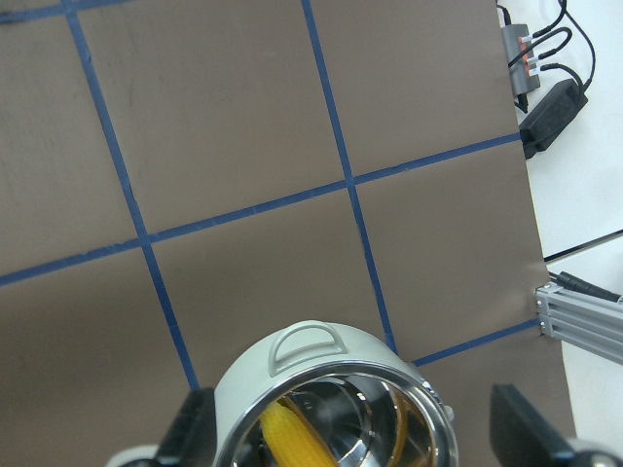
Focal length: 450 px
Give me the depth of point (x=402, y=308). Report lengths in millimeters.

I'd say 558 millimeters.

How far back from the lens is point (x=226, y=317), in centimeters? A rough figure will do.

Depth: 51 centimeters.

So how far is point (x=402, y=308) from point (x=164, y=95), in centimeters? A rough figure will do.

It's about 37 centimeters.

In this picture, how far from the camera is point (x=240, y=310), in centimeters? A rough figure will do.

Point (x=240, y=310) sits about 51 centimeters away.

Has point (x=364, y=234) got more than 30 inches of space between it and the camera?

nope

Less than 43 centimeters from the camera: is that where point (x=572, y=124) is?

nope

